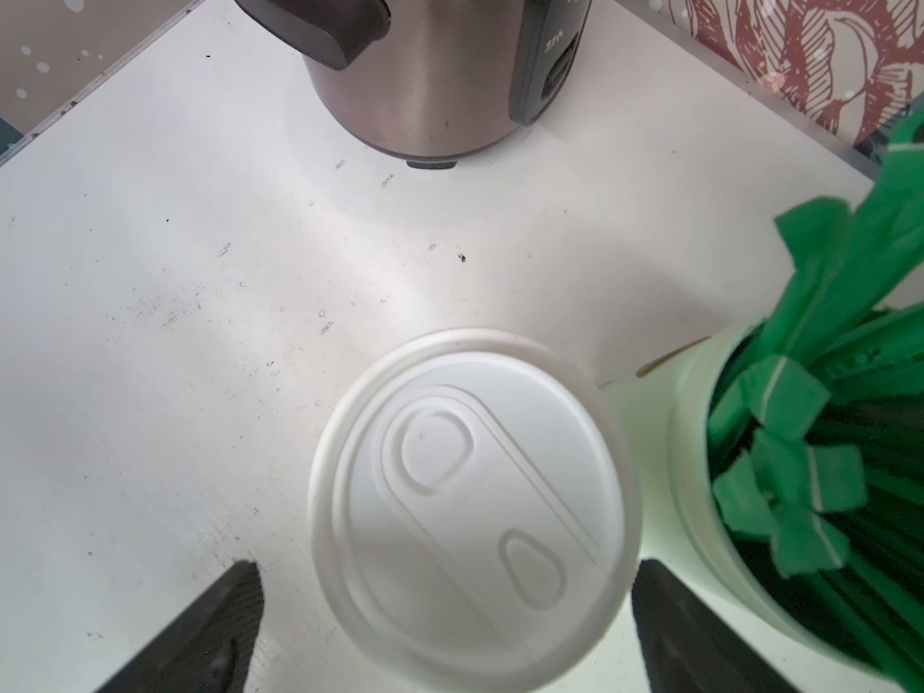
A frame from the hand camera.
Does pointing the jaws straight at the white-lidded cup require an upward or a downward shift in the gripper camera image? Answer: Up from the camera's view.
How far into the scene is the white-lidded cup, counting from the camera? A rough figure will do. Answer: About 10 cm.
